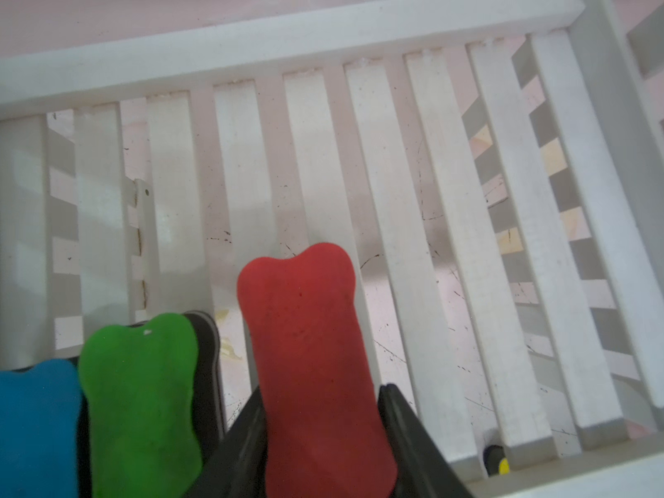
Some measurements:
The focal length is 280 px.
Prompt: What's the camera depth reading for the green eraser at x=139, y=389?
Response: 8.7 cm.

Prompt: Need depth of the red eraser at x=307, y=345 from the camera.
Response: 8.4 cm.

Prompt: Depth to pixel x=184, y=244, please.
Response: 11.5 cm.

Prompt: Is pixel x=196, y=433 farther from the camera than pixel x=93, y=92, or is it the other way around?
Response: Pixel x=93, y=92.

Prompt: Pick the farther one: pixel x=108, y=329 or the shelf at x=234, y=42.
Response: The shelf at x=234, y=42.

